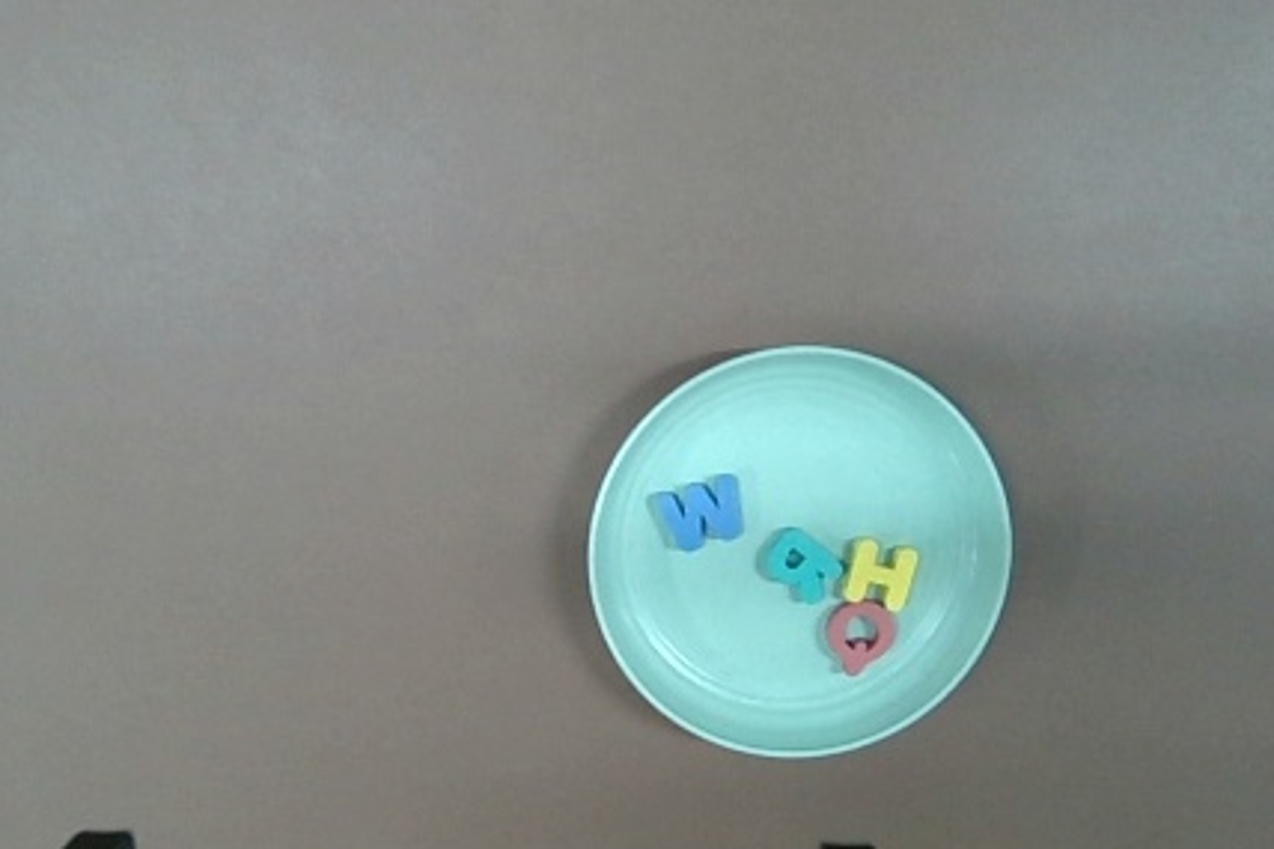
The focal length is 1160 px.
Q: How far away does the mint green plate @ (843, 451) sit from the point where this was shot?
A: I'd say 558mm.
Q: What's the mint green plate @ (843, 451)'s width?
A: 199mm wide.
